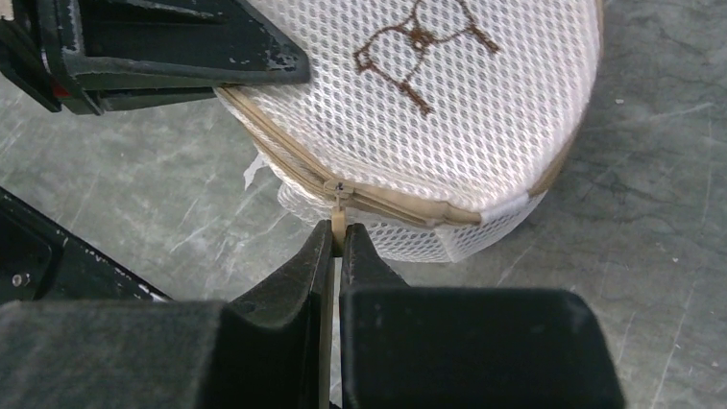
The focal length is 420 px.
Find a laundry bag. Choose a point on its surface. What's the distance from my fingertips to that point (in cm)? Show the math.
Where the fingertips would meet: pixel (343, 231), depth ≈ 14.9 cm
Laundry bag: pixel (419, 141), depth ≈ 15.7 cm
Ahead = object depth − fingertip depth = 15.7 − 14.9 = 0.8 cm
Right of the fingertips ≈ 2.8 cm
Down from the fingertips ≈ -3.3 cm
Total distance = √(ahead² + right² + down²) = √(0.8² + 2.8² + (-3.3)²) = 4.4 cm
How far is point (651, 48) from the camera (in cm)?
24.8
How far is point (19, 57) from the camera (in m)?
0.12
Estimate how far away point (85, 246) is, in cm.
35.3
